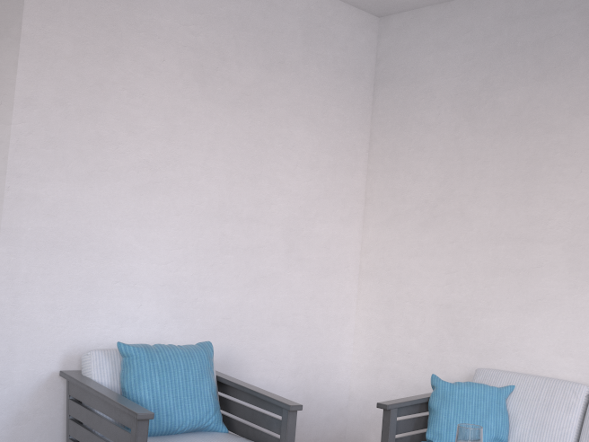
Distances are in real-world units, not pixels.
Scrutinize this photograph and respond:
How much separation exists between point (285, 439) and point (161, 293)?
1063mm

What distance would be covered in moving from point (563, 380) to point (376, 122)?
2112 mm

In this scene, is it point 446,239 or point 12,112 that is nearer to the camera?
point 12,112

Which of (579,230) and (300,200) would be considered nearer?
(579,230)

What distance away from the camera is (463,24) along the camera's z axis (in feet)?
15.4

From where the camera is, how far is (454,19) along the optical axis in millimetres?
4758

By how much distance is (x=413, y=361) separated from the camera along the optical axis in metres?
4.70

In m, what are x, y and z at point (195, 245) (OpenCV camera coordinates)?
(-0.52, 0.13, 4.28)

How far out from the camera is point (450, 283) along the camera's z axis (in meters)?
4.57

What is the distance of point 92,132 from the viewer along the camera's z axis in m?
3.89

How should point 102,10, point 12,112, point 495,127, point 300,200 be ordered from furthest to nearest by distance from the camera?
point 300,200, point 495,127, point 102,10, point 12,112

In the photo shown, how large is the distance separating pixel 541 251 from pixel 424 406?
40.7 inches

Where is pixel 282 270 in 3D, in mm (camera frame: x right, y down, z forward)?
(-69, 293, 4685)

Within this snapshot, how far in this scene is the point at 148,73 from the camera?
13.4ft

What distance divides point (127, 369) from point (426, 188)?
211cm

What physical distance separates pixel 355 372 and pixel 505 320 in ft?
3.86

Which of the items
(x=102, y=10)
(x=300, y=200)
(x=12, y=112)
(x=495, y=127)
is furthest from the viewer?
(x=300, y=200)

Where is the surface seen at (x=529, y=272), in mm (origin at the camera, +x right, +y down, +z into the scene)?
(1258, 276, 4181)

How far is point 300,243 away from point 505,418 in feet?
5.31

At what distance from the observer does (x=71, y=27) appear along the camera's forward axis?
3.82m

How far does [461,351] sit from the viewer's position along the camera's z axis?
445 cm

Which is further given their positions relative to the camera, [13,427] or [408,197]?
[408,197]

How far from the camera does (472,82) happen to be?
4.60 metres
